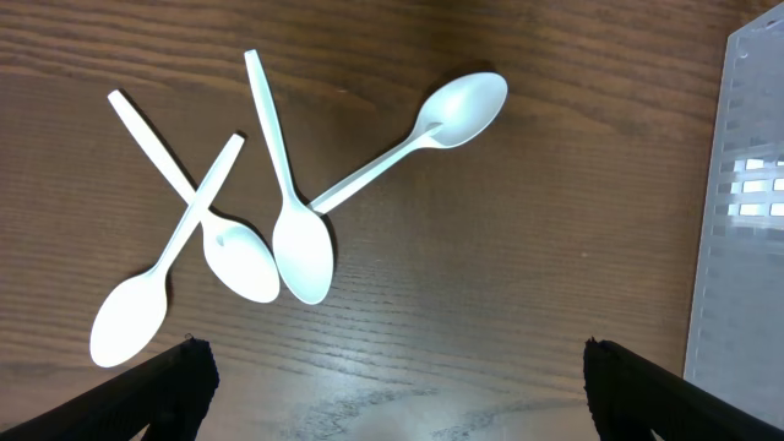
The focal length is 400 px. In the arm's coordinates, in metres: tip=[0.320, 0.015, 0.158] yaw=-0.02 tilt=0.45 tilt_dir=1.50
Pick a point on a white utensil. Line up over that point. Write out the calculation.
White utensil: pixel (129, 319)
Where the gripper would land: (387, 271)
Error right in the picture ≈ -0.166 m
Error up in the picture ≈ -0.031 m
Picture right, in the arm's axes = (cos(yaw), sin(yaw)) = (cos(-0.02), sin(-0.02)) = (1.000, -0.020)
Picture up, in the arm's axes = (-sin(yaw), cos(yaw)) = (0.020, 1.000)
Move = error right × picture right + error up × picture up = -0.166 × (1.000, -0.020) + (-0.031) × (0.020, 1.000) = (-0.167, -0.028) m
Target = tip + move = (0.320, 0.015) + (-0.167, -0.028) = (0.153, -0.013) m
Distance to move = √((-0.167)² + (-0.028)²) = 0.169 m
Lined up already (within 0.02 m)? 0.169 ≥ 0.02, so no
